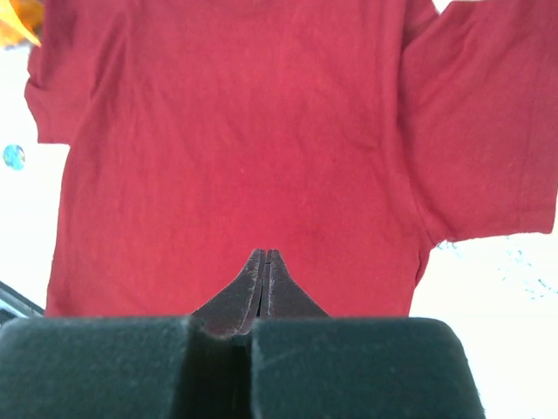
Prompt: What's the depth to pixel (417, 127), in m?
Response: about 0.300 m

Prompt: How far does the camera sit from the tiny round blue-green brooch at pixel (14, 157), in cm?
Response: about 52.8 cm

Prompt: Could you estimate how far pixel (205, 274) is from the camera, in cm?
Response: about 41.4 cm

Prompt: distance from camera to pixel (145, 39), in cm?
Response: about 39.7 cm

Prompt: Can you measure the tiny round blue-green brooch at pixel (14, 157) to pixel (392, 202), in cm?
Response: about 56.6 cm

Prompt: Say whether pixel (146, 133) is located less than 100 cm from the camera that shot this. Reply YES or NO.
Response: YES

